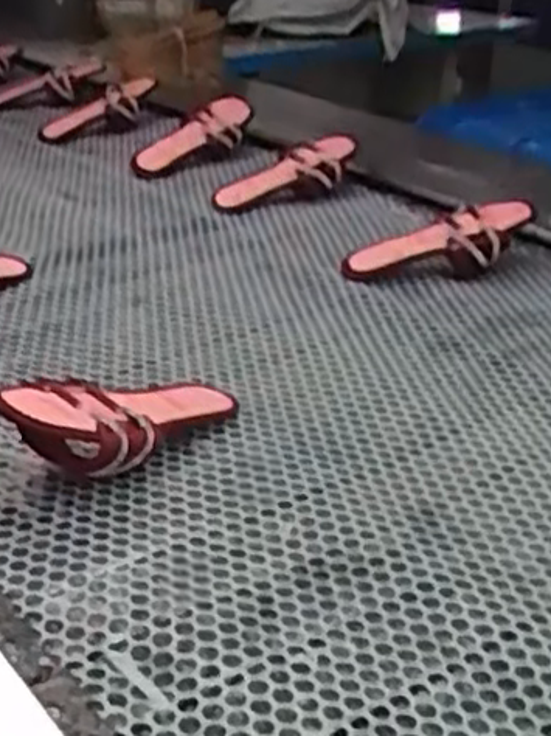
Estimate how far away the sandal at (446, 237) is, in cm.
117.7
